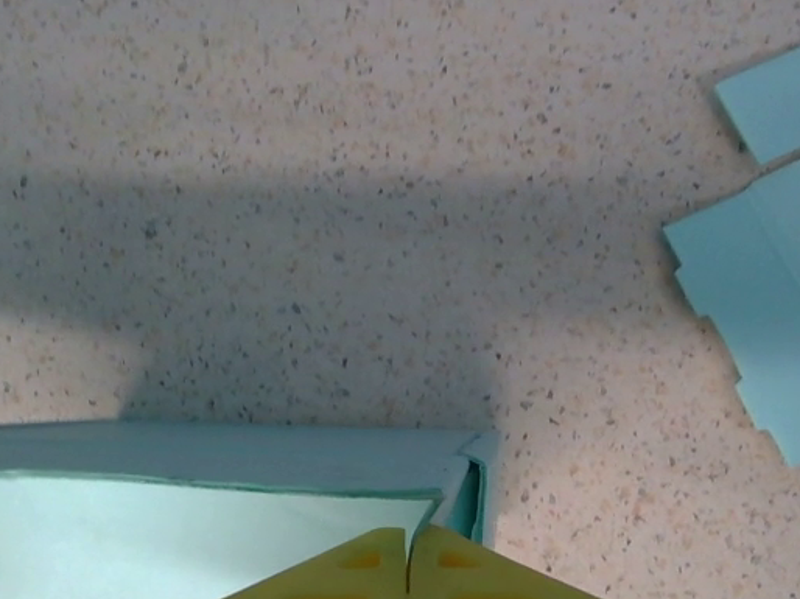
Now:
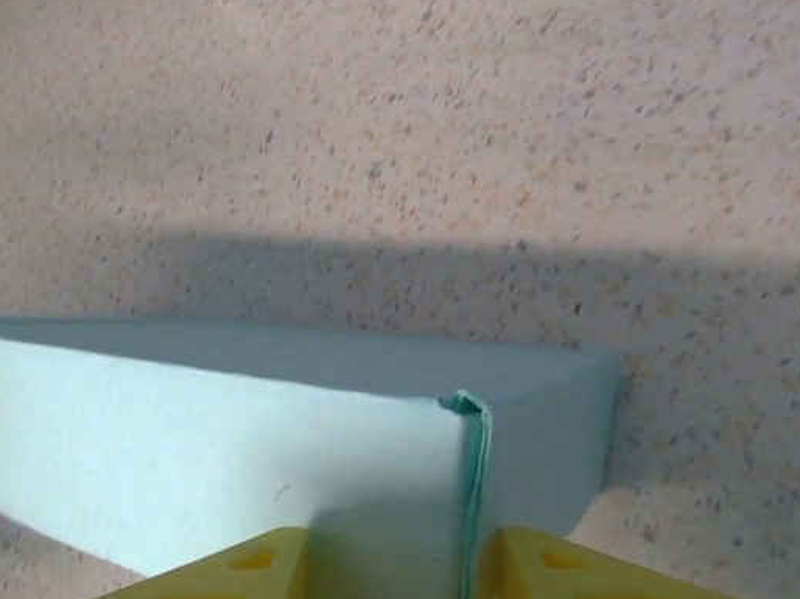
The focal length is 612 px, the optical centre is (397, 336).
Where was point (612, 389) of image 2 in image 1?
[375, 431]
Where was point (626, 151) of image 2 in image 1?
[373, 228]
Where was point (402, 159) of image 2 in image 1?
[177, 219]
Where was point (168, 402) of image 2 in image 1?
[50, 573]
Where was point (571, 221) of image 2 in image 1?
[334, 288]
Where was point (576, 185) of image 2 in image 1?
[336, 256]
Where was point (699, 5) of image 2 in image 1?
[421, 103]
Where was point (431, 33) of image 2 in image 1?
[190, 88]
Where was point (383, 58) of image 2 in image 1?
[142, 108]
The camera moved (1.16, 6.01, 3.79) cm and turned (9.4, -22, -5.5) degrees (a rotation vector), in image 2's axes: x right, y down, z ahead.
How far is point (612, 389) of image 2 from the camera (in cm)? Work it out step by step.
In image 1: (375, 431)
Lens distortion: small
Corrected for the turn = (375, 431) rotated by (-9.4, 22, 5.5) degrees = (608, 557)
Parallax in y = 557 - 389 = 168 px
Pixels from centre = 557 - 336 = 221 px
Depth = (focal length * move down - pixels from centre * move ahead) / parallax = (612 * 6.01 - 221 * 3.79) / 168 = (3678.12 - 837.59) / 168 = 2840.53 / 168 = 16.9 cm
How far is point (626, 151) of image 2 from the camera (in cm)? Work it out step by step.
In image 1: (373, 228)
Lens distortion: small
Corrected for the turn = (373, 228) rotated by (-9.4, 22, 5.5) degrees = (622, 337)
Parallax in y = 337 - 151 = 186 px
Pixels from centre = 337 - 336 = 1 px
Depth = (focal length * move down - pixels from centre * move ahead) / parallax = (612 * 6.01 - 1 * 3.79) / 186 = (3678.12 - 3.79) / 186 = 3674.33 / 186 = 19.8 cm
